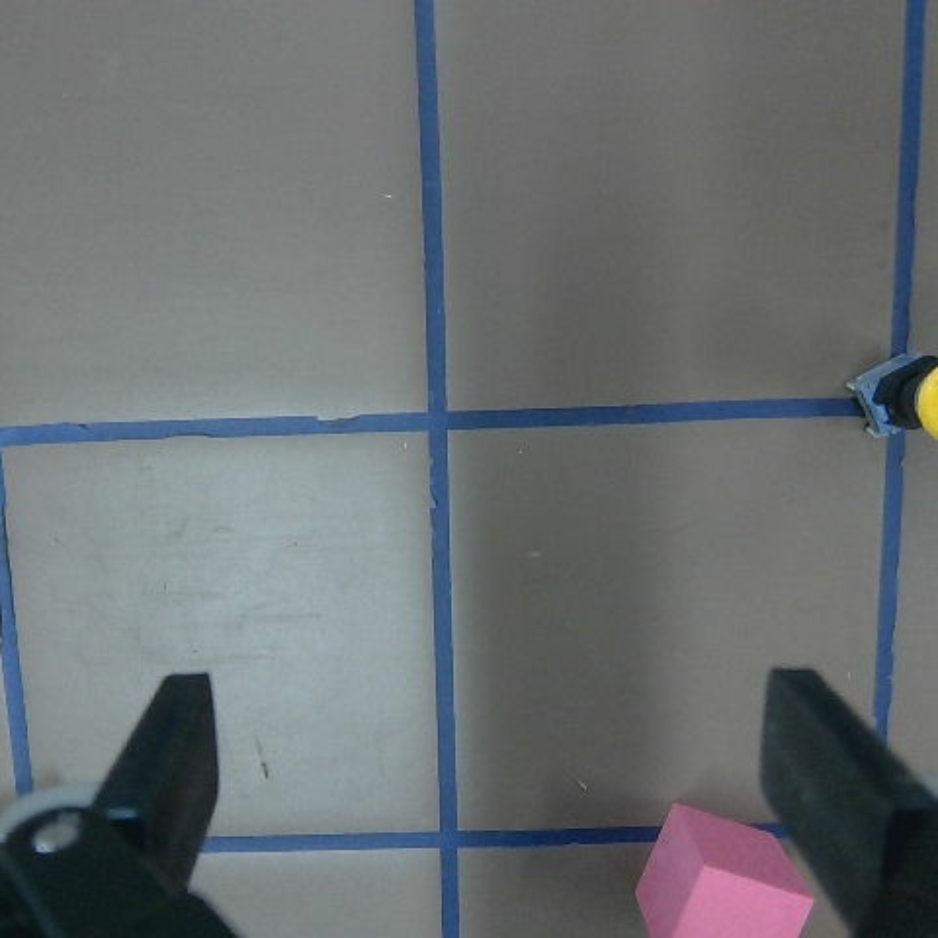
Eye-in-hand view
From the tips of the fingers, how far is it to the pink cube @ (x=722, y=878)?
It measures 36.6 cm.
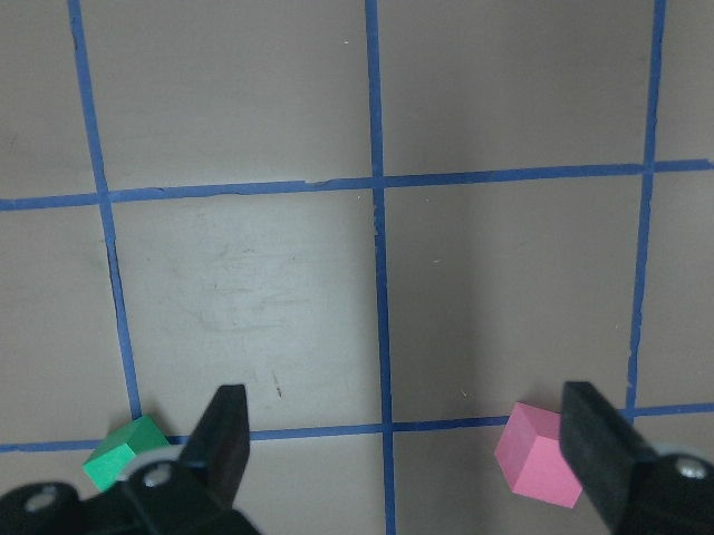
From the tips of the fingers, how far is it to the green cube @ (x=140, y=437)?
It measures 40.1 cm.
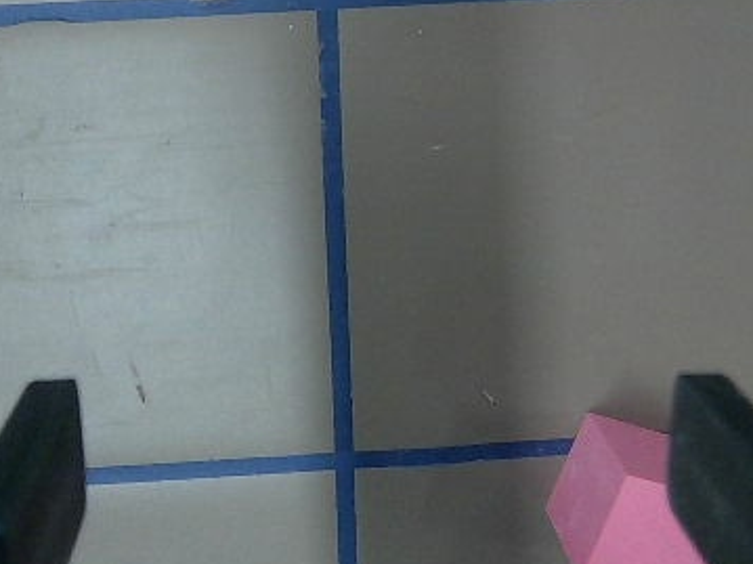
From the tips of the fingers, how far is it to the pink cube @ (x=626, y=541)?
It measures 35.8 cm.
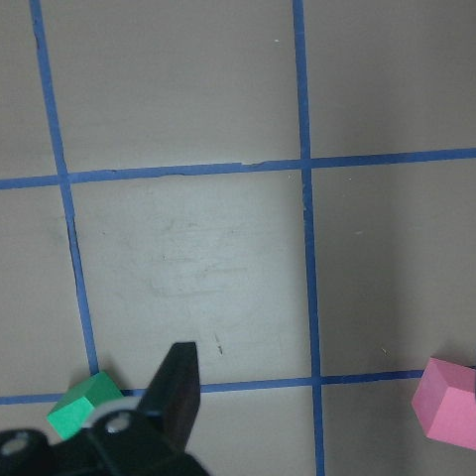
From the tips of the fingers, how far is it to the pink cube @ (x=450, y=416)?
It measures 35.8 cm.
